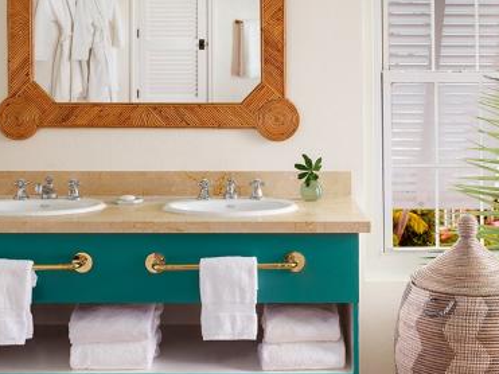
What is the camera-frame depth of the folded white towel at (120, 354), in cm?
272.7
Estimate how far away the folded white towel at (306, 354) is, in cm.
274.4
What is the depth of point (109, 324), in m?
2.729
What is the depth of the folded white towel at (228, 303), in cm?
266.6
